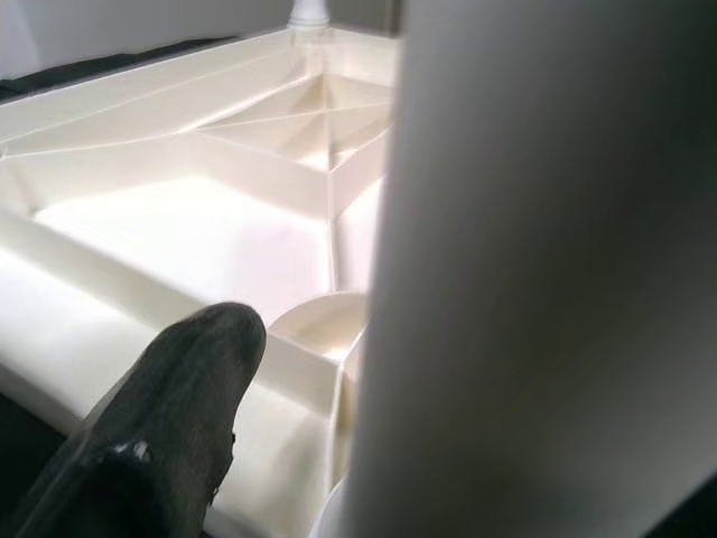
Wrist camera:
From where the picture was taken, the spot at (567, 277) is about 79 millimeters away.
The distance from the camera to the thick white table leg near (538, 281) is 81 millimeters.
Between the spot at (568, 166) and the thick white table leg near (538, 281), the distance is 20 millimeters.
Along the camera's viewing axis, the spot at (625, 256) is 76 millimeters out.
